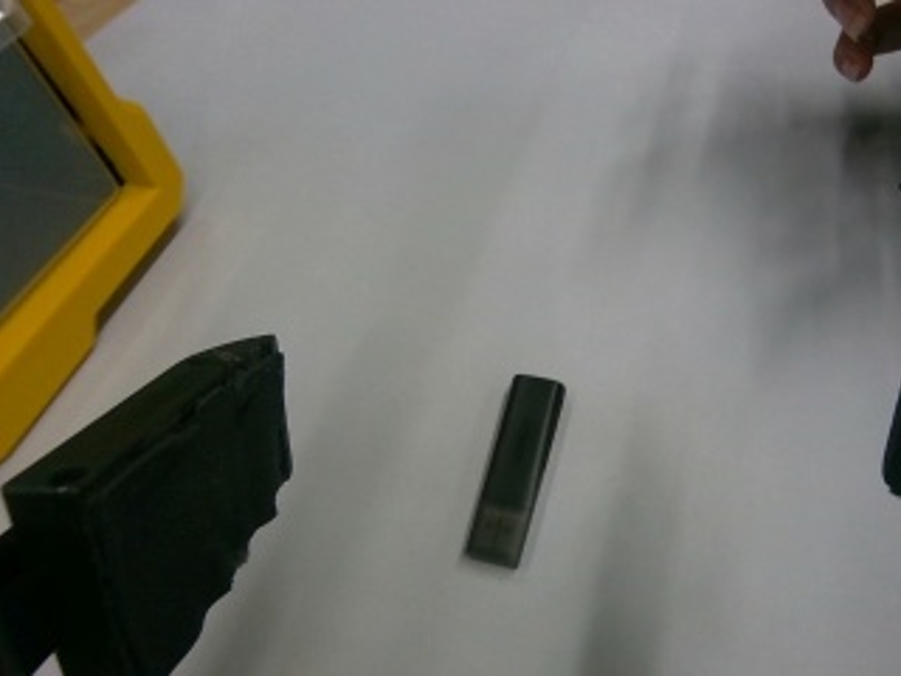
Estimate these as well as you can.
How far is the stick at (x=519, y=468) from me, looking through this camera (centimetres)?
18.7 centimetres

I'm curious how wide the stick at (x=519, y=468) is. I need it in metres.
0.017 metres

